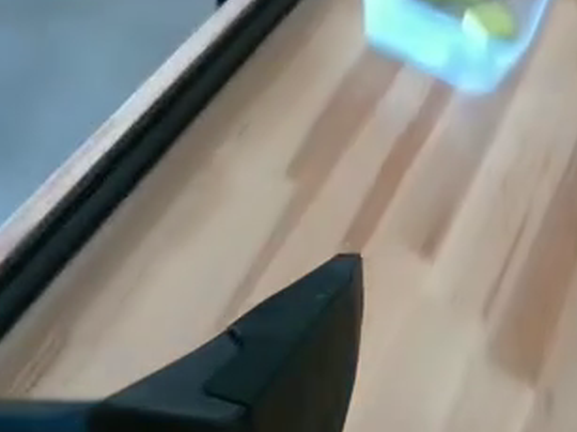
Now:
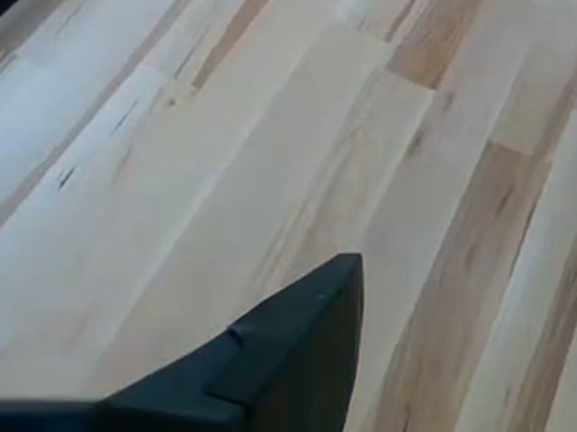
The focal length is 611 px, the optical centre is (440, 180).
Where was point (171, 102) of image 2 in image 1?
hidden
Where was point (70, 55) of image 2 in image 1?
[135, 342]
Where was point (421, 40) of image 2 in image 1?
[520, 319]
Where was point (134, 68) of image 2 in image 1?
hidden
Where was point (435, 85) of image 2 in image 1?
[537, 379]
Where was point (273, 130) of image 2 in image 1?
out of view
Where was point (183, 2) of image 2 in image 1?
[262, 268]
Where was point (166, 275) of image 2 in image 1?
out of view
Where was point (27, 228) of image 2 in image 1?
out of view
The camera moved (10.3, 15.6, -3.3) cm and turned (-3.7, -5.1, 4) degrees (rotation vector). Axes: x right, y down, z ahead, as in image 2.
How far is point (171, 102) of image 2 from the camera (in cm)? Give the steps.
Match in image 1: hidden, so can't triangulate
Depth by eye ≈ 37.4 cm
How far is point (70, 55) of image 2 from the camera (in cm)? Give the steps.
Match in image 1: (135, 342)
Lens distortion: small
Without the rotation = (135, 342) rotated by (3.7, 5.1, -4) degrees = (214, 313)
Parallax in y = 313 - 55 = 258 px
Pixels from centre = 313 - 180 = 133 px
Depth = (focal length * move down - pixels from centre * move ahead) / parallax = (611 * 15.6 - 133 * (-3.3)) / 258 = (9531.6 - (-438.9)) / 258 = 9970.5 / 258 = 38.6 cm
